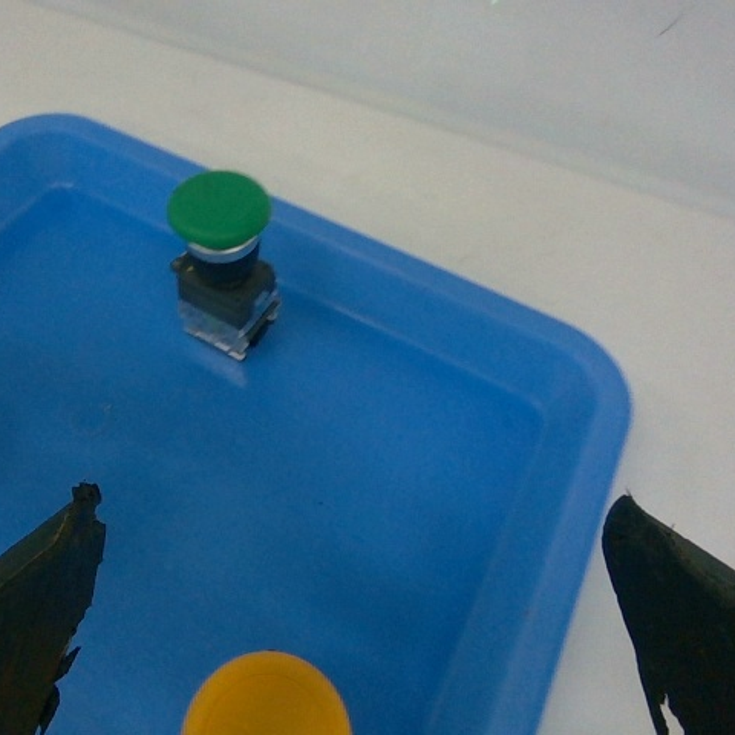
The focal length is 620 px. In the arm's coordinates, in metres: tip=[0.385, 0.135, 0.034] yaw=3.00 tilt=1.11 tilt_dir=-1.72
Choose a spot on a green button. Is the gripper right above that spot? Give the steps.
Green button: at (219, 210)
Going straight down, the gripper lands at: (317, 659)
Offset right in the image ≈ -0.038 m
Offset up in the image ≈ 0.132 m
Image right, in the arm's axes = (cos(yaw), sin(yaw)) = (cos(3.00), sin(3.00)) = (-0.990, 0.141)
Image up, in the arm's axes = (-sin(yaw), cos(yaw)) = (-0.141, -0.990)
Move = offset right * image right + offset up * image up = -0.038 * (-0.990, 0.141) + 0.132 * (-0.141, -0.990) = (0.019, -0.136) m
New position = tip + move = (0.385, 0.135) + (0.019, -0.136) = (0.404, -0.001) m
Length of the move = sqrt(0.019^2 + (-0.136)^2) = 0.137 m
Lined up (within 0.02 m)? 0.137 >= 0.02, so no
